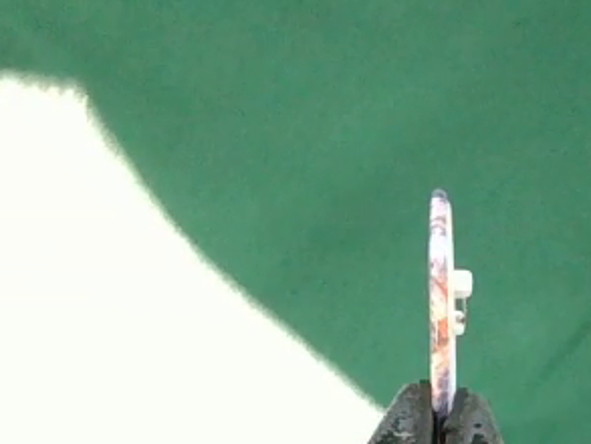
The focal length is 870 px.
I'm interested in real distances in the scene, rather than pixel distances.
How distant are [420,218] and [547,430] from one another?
84 mm

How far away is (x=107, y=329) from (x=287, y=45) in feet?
0.352

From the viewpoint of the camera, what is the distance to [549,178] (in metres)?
0.265

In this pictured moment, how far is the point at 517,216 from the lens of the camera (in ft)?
0.884

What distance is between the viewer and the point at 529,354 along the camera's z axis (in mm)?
277

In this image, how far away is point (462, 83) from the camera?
0.265 meters

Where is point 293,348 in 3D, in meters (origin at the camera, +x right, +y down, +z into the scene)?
(0.000, 0.041, 0.288)

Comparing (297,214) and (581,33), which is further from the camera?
(297,214)

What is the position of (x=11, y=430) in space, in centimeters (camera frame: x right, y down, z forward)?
(-9.1, 6.9, 30.5)

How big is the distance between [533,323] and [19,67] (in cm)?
17.1

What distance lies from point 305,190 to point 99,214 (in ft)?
0.211

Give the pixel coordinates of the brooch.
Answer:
[440,283]

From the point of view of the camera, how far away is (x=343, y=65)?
26.8 centimetres

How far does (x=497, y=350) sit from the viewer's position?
27.8cm

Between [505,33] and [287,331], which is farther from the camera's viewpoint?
[287,331]

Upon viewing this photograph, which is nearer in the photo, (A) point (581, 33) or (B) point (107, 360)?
(A) point (581, 33)

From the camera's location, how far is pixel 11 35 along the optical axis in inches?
10.75

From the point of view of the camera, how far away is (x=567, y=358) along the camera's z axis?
0.275m
